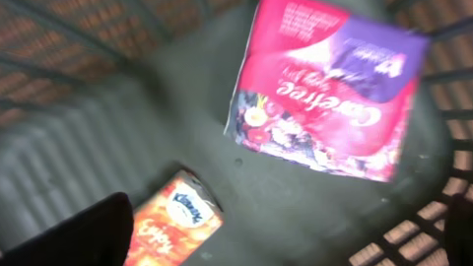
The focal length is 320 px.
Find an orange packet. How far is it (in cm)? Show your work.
Position in the image: (178, 219)
Endpoints: (144, 205), (189, 255)
Size in pixels = √((189 − 144)² + (255 − 205)²) = 67 px
True size ≈ 5.2 cm
Depth = focal length × true size / size in pixels = 320 × 5.2 / 67 = 24.8 cm
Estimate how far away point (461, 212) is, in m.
0.09
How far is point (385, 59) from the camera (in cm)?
23.6
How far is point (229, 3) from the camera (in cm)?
25.2
